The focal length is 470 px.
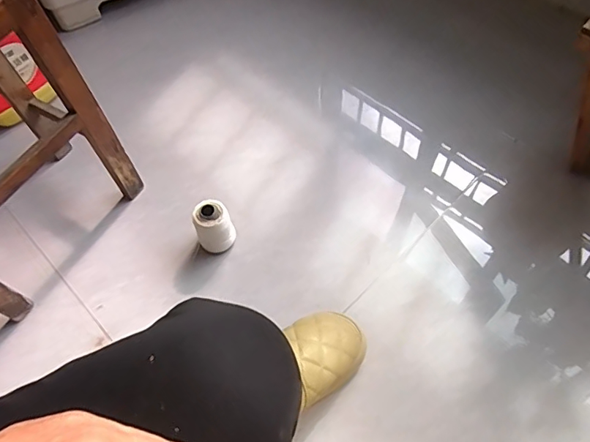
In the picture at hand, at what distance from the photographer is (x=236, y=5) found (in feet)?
4.32

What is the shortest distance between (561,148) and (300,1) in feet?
2.63

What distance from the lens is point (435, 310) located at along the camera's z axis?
0.78 m

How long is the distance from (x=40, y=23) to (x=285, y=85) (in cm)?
61.3

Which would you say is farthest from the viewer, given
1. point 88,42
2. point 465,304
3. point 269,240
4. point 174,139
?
point 88,42

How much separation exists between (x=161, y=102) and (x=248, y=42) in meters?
0.32

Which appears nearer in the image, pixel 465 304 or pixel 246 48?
pixel 465 304

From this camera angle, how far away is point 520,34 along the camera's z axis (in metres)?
1.20

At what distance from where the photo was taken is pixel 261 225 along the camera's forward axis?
88.2 centimetres

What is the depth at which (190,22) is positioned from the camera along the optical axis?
49.39 inches

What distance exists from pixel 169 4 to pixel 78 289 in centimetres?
86.4

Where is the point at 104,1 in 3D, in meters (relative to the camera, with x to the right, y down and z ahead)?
(-0.502, -0.579, 1.230)

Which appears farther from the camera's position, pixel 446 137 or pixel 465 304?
pixel 446 137

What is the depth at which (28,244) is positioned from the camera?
2.888ft

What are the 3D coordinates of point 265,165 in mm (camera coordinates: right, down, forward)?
(-61, -113, 958)

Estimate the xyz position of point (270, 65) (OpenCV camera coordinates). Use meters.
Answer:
(-0.062, -0.394, 1.183)

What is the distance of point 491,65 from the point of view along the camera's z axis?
4.037ft

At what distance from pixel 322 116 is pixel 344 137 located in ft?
0.23

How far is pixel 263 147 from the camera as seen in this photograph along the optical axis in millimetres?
984

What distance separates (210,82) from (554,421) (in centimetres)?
95.1

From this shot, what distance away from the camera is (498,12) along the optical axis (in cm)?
122.0

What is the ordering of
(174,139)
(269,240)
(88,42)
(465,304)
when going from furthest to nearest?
(88,42) > (174,139) > (269,240) > (465,304)

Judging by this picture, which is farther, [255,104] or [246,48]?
[246,48]
